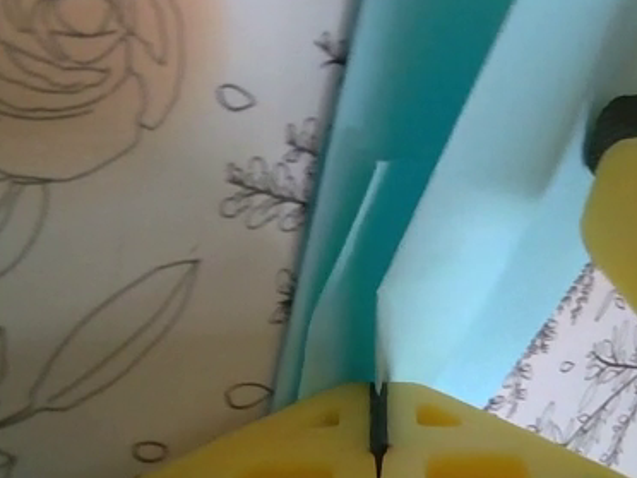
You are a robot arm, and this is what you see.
In the gripper's forward direction, the gap from the tips to the folded turquoise paper sheet located at (531, 16) measures 4 centimeters.
Viewed through the wrist-mounted camera, the folded turquoise paper sheet located at (531, 16) is displaced vertically from the gripper's boresight by 5 centimeters up.
